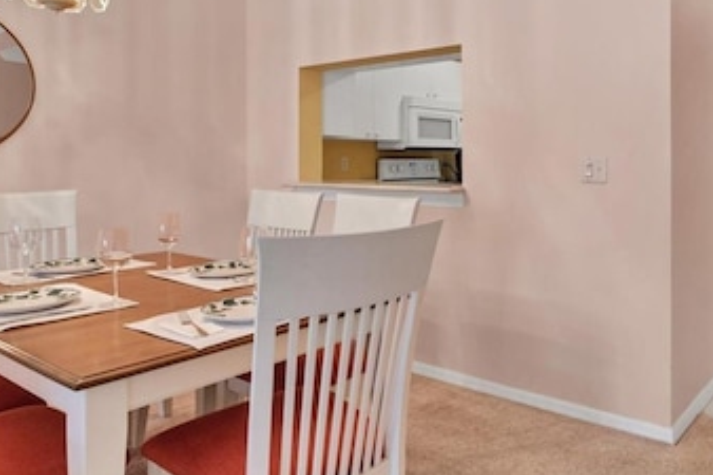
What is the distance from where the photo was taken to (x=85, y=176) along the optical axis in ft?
12.1

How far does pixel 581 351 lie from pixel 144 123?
2793 millimetres

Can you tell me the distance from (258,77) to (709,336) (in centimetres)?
314

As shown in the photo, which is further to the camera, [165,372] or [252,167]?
[252,167]

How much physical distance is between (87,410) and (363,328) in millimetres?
535

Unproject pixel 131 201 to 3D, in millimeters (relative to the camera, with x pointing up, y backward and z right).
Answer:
(220, -3872, -1244)

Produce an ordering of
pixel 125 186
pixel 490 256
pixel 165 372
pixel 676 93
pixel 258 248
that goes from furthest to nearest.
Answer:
pixel 125 186 → pixel 490 256 → pixel 676 93 → pixel 165 372 → pixel 258 248

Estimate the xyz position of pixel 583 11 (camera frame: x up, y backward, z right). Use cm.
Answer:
(97, -246, 97)

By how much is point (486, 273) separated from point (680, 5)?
4.89ft

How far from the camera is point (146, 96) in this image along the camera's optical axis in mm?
3880

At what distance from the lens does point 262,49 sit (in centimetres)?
416

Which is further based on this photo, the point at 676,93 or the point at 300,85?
the point at 300,85

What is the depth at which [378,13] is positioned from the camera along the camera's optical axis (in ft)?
11.1

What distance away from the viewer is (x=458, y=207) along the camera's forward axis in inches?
121

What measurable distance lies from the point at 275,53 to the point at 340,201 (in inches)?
81.7

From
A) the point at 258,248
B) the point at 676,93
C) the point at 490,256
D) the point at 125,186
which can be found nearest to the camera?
the point at 258,248

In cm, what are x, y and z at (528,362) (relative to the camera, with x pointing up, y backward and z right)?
(-58, -283, 81)

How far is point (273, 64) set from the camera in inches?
162

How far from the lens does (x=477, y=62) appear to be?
290cm

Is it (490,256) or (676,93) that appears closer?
(676,93)

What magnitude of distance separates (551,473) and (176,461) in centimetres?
134

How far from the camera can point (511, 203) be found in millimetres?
2837

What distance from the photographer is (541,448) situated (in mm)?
2407
